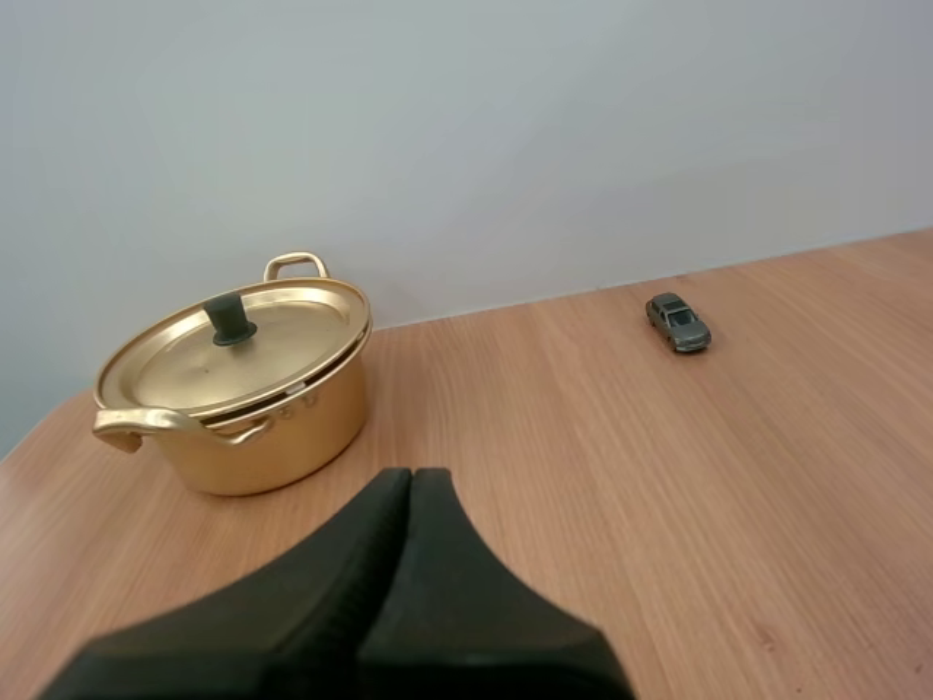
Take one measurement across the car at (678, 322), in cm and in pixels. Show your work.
Real size ≈ 2.9 cm
Edges: (663, 336), (693, 310)
Apparent size = √((693 - 663)² + (336 - 310)²) = 40 px
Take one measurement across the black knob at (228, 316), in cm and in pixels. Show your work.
Real size ≈ 2.8 cm
Edges: (222, 297), (237, 341)
Apparent size = √((237 - 222)² + (341 - 297)²) = 46 px
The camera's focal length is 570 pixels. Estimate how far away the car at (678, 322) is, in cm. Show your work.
Depth = focal length · real size / apparent size = 570 · 2.9 / 40 = 41.3 cm
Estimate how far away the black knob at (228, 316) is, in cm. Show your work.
Depth = focal length · real size / apparent size = 570 · 2.8 / 46 = 34.7 cm
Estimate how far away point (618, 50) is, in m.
0.41
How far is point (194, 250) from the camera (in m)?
0.46
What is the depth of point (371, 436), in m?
0.38
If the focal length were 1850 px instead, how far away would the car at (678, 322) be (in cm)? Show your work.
Depth = focal length · real size / apparent size = 1850 · 2.9 / 40 = 134.1 cm
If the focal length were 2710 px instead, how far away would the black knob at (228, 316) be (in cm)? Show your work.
Depth = focal length · real size / apparent size = 2710 · 2.8 / 46 = 165.0 cm
